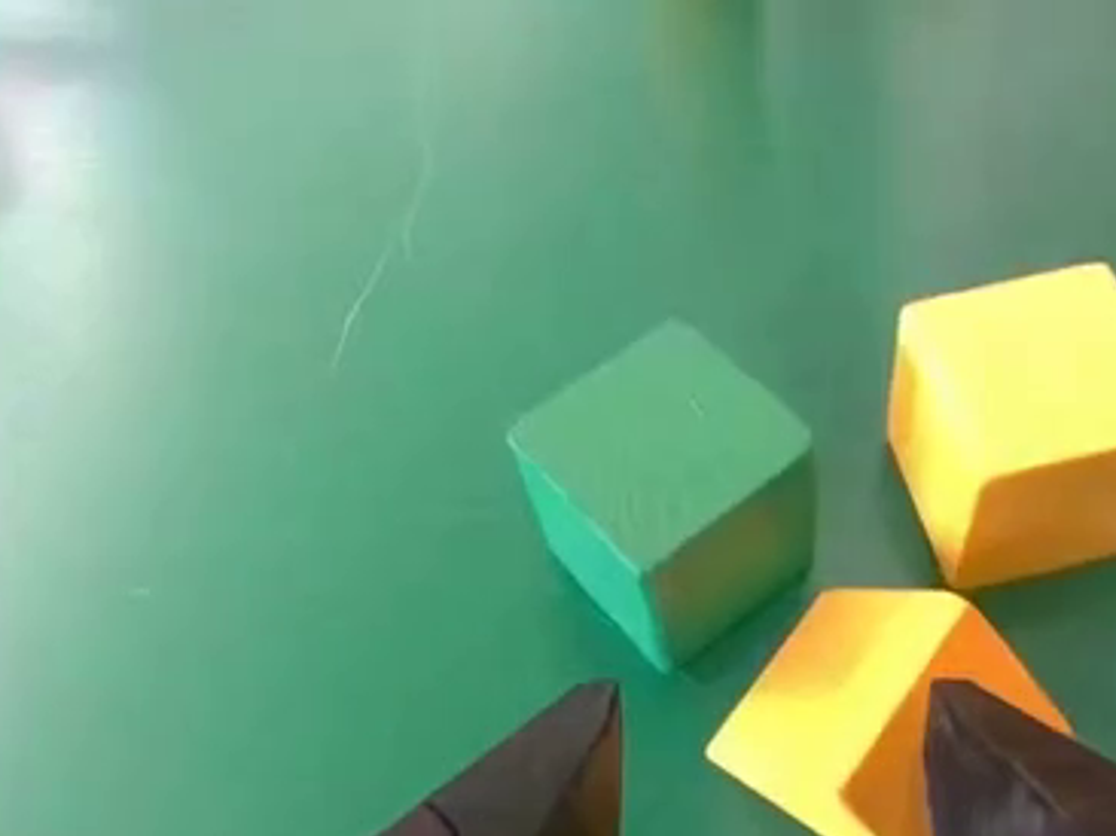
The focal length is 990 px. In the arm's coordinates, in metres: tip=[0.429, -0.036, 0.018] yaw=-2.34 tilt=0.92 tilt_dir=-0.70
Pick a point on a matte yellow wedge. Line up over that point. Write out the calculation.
Matte yellow wedge: at (870, 733)
Spot straight below the gripper: (787, 767)
Error right in the picture ≈ 0.011 m
Error up in the picture ≈ 0.001 m
Picture right, in the arm's axes = (cos(yaw), sin(yaw)) = (cos(-2.34), sin(-2.34)) = (-0.696, -0.718)
Picture up, in the arm's axes = (-sin(yaw), cos(yaw)) = (0.718, -0.696)
Move = error right · picture right + error up · picture up = 0.011 · (-0.696, -0.718) + 0.001 · (0.718, -0.696) = (-0.007, -0.009) m
Target = tip + move = (0.429, -0.036) + (-0.007, -0.009) = (0.422, -0.045) m
Distance to move = √((-0.007)² + (-0.009)²) = 0.011 m
Lined up already (within 0.02 m)? 0.011 < 0.02, so yes
